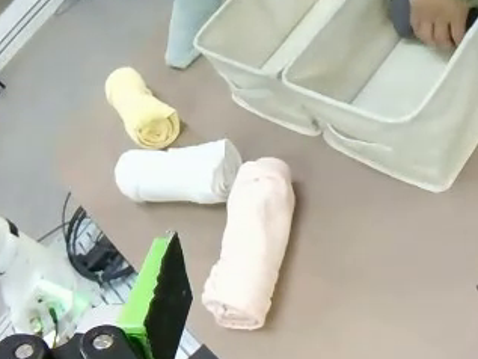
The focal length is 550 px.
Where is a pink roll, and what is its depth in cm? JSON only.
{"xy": [239, 290], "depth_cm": 60.2}
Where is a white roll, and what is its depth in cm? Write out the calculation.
Pixel: (198, 175)
Edge pixels: (177, 150), (177, 201)
Size in the image = 201 - 150 = 51 px
Actual size ~ 7.7 cm
Depth = focal length * actual size / size in the image = 550 * 7.7 / 51 = 83.0 cm
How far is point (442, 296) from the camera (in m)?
0.574
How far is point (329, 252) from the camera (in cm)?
67.3
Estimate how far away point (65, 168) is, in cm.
105.2
